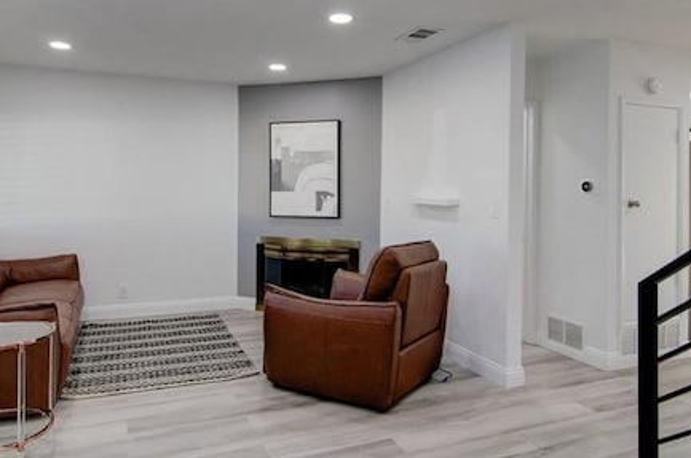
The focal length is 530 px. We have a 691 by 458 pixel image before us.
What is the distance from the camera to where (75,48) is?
4090 millimetres

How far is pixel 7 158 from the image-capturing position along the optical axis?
4.76m

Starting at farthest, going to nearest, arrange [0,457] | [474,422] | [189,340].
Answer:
[189,340], [474,422], [0,457]

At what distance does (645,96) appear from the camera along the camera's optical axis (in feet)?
13.2

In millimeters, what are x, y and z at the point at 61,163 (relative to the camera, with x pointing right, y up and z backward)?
(-2737, 634, -4991)

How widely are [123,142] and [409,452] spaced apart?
13.3ft

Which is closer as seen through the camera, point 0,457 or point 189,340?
point 0,457

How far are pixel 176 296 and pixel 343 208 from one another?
197 centimetres

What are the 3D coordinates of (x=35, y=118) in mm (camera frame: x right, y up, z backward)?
(-2922, 1041, -4850)

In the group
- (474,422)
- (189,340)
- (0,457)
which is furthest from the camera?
(189,340)

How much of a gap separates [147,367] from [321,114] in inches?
115

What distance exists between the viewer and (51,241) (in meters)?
5.02

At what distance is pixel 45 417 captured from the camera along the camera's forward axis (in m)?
3.06

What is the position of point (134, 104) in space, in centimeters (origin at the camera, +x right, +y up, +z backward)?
(-213, 126, -521)

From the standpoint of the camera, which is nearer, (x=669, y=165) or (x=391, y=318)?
(x=391, y=318)

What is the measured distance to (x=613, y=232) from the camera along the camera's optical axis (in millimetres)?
3949

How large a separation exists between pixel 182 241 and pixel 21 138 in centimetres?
179

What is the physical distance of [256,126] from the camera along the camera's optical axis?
5587 millimetres

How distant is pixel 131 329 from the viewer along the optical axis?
16.0 feet

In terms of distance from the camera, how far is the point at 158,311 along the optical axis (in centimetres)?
544

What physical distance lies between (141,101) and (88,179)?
0.93 metres

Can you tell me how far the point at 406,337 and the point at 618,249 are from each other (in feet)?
6.00

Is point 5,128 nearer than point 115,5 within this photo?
No
